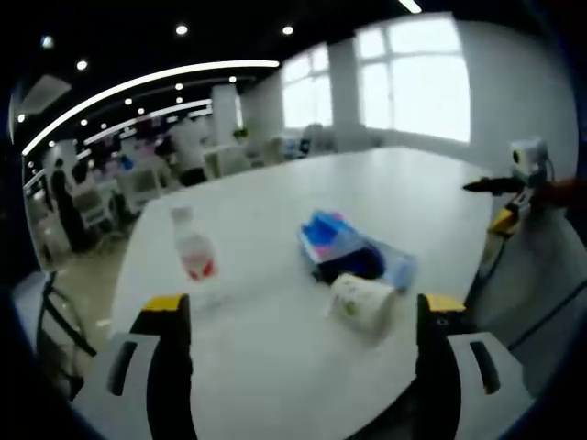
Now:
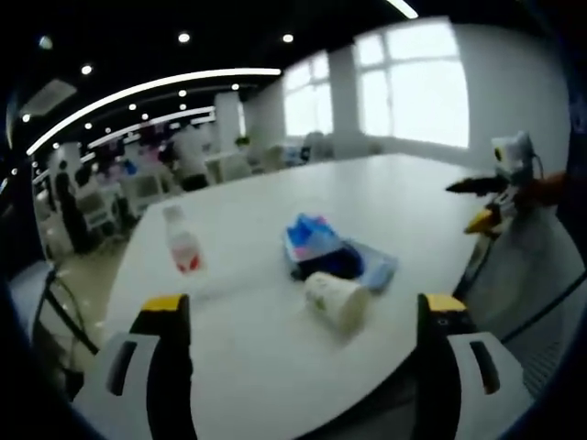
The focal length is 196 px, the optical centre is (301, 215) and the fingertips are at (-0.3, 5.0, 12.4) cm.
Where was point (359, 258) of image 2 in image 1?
[380, 257]
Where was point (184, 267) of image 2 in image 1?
[197, 273]
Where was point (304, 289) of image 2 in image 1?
[332, 292]
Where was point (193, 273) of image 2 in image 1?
[207, 279]
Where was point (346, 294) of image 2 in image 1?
[379, 297]
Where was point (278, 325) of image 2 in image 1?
[303, 332]
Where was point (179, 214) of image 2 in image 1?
[188, 215]
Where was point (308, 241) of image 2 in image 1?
[333, 241]
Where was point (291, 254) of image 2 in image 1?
[312, 254]
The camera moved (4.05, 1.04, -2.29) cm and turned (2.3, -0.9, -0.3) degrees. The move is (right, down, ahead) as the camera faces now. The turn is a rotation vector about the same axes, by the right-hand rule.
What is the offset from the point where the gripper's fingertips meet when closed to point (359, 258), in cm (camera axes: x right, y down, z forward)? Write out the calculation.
Same point in image 1: (380, 257)
Lens distortion: too large to triangulate
Estimated depth ≈ 35.4 cm
Right of the camera ≈ 10.9 cm
Down from the camera ≈ 8.1 cm
Offset = (right, down, depth) − fingertips = (10.9, 8.1, 35.4) − (-0.3, 5.0, 12.4) = (11.2, 3.1, 23.0) cm
Between the fingers? no
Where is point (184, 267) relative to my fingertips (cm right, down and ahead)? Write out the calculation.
Same point in image 1: (197, 273)
Lens distortion: too large to triangulate
Estimated depth ≈ 27.3 cm
Right of the camera ≈ -19.3 cm
Down from the camera ≈ 8.5 cm
Offset = (right, down, depth) − fingertips = (-19.3, 8.5, 27.3) − (-0.3, 5.0, 12.4) = (-19.0, 3.5, 14.9) cm
Between the fingers? no
